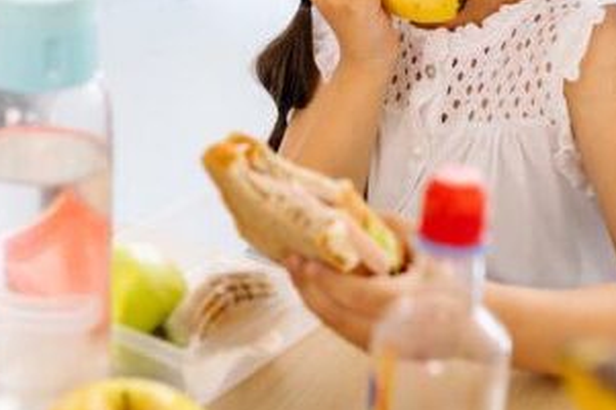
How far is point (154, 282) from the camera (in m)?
0.998
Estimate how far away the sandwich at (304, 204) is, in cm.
89.1
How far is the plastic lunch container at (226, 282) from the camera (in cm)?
103.5
